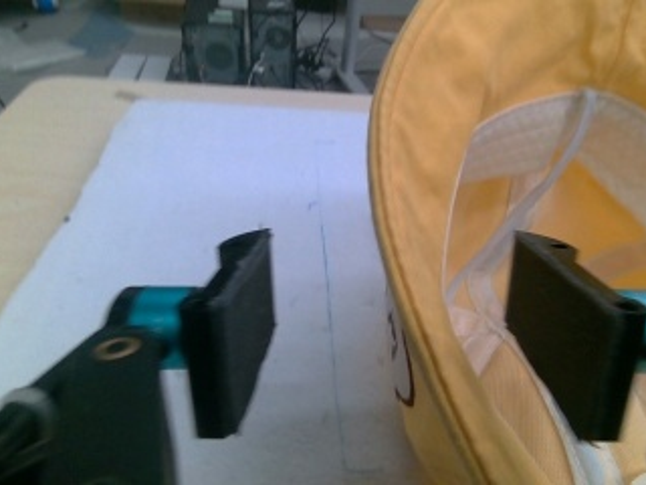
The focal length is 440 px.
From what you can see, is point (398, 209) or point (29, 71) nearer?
point (398, 209)

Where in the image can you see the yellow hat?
(570, 132)

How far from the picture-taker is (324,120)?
12.93 inches

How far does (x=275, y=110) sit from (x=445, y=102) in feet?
0.797

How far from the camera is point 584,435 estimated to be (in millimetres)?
73

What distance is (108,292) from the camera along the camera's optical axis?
19.9 cm

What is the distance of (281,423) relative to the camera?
161mm

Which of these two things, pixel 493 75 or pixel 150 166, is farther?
pixel 150 166

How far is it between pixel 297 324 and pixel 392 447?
0.210 ft

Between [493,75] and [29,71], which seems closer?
[493,75]

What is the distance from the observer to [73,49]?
185.0cm

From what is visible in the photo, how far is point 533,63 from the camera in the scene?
0.137 metres

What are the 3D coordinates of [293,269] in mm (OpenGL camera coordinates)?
(-14, -13, -217)

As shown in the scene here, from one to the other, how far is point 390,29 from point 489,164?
2.470 m

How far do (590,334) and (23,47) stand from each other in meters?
2.282

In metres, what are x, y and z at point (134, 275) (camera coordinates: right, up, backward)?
(-0.087, -0.015, -0.207)

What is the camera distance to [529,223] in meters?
0.187

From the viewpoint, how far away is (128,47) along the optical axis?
6.252 ft
